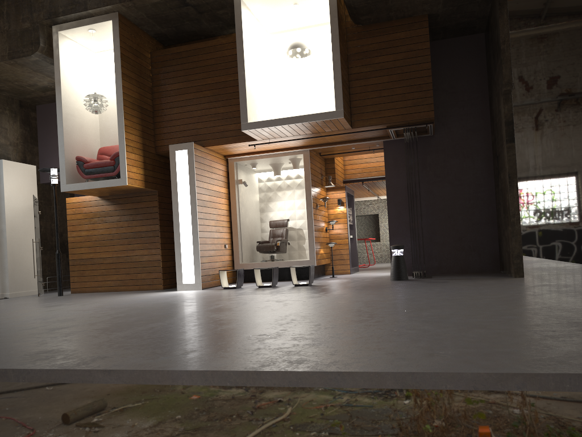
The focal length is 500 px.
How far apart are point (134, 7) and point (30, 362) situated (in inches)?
340

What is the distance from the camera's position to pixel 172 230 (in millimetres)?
11799

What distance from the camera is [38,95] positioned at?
12975 mm

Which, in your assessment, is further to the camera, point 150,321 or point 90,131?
point 90,131

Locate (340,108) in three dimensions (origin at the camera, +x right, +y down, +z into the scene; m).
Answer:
(0.90, -2.47, 9.19)

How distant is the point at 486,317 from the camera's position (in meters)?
4.43

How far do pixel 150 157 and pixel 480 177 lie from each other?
7145 mm

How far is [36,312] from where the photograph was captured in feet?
24.7

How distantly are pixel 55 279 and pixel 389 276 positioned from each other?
362 inches

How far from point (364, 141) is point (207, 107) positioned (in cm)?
352

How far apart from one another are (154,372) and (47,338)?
221cm

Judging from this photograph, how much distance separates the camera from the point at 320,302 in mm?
6491

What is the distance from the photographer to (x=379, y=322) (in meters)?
4.50

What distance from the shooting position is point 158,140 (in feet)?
37.0

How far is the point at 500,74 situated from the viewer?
29.0ft

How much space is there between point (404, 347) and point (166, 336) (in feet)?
7.07

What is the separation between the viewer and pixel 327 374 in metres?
2.82

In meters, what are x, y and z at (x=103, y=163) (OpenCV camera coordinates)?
(-3.91, -1.66, 10.47)

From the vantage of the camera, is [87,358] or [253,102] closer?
[87,358]

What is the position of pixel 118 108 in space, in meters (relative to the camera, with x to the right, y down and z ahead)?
(-3.50, -2.73, 10.21)

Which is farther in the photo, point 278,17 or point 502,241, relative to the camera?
point 278,17

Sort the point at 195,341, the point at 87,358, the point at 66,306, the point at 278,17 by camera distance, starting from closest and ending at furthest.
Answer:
the point at 87,358, the point at 195,341, the point at 66,306, the point at 278,17

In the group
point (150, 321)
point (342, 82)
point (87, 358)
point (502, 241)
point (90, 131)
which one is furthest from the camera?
point (90, 131)
